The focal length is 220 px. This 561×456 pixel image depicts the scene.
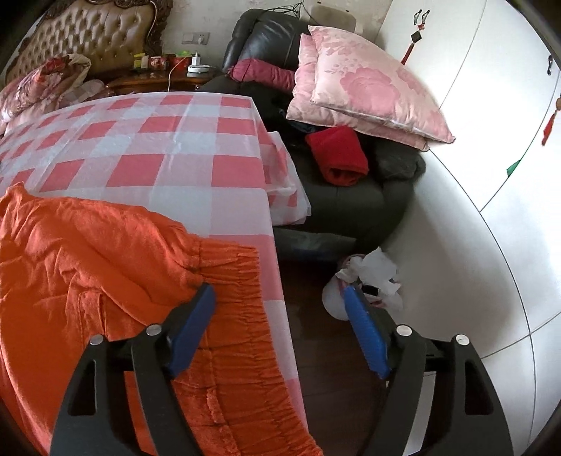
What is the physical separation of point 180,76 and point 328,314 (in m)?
1.307

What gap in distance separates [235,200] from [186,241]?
0.078 meters

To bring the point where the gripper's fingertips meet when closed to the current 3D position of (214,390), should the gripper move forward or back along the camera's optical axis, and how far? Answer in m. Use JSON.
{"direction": "back", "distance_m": 0.047}

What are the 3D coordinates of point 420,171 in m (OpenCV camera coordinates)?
(0.525, -0.238, 0.676)

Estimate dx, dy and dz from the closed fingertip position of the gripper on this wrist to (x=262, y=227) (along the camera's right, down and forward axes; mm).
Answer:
(-18, -42, 52)

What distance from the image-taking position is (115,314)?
0.089m

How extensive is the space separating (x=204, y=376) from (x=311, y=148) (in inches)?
26.32

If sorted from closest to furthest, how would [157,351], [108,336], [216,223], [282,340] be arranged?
[157,351] < [108,336] < [282,340] < [216,223]

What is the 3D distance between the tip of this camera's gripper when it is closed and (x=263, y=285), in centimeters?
2.5

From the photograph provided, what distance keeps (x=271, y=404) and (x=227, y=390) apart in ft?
0.078

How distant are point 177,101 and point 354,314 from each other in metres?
0.408

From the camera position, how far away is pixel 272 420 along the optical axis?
80 mm

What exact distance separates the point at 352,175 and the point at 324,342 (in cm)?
66.2

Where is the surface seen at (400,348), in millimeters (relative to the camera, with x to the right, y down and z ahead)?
(43, 42, 63)

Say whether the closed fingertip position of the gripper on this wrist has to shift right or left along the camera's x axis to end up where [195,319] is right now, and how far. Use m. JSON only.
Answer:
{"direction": "left", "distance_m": 0.038}

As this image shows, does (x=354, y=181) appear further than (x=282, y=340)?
Yes

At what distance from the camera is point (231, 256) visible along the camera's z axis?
127mm

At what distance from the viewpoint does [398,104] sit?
1.650 ft

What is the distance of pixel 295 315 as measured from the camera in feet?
2.823

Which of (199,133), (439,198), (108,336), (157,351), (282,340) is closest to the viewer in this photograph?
(157,351)

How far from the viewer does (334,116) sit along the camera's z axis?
2.029 ft

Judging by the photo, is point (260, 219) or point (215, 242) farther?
point (260, 219)

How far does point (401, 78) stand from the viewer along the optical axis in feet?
1.612

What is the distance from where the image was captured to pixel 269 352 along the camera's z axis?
0.342 ft

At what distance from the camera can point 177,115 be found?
0.267 metres

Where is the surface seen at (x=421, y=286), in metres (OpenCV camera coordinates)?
(0.507, 0.191, 0.659)

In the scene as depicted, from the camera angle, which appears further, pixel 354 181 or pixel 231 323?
pixel 354 181
